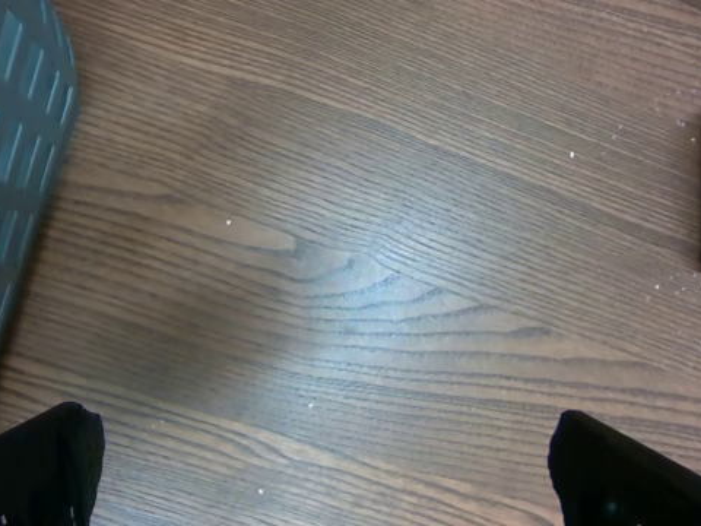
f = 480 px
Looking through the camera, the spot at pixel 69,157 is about 27.4 cm away.
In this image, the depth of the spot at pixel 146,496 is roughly 28.4 cm.
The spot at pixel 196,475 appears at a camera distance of 29.0 cm.
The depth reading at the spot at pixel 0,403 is 26.7 cm.
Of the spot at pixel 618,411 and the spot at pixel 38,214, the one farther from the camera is the spot at pixel 618,411.
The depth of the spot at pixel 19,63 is 17.8 cm.
